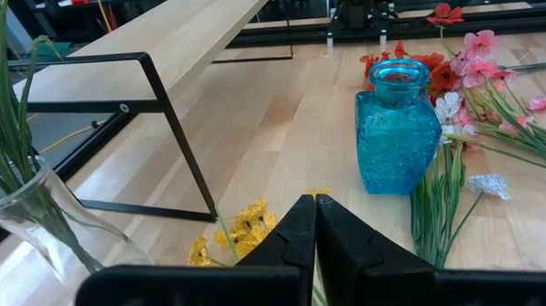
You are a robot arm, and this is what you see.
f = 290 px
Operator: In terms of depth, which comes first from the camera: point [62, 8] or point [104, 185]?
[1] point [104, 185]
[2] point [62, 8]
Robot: 1
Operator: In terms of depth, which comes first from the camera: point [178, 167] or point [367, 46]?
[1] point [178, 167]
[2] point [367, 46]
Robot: 1
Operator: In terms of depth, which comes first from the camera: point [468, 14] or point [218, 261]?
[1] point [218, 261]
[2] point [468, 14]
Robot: 1
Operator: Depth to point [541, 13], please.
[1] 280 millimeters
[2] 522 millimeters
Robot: 2
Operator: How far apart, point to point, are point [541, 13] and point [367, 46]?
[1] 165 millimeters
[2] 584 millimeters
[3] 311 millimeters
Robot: 3
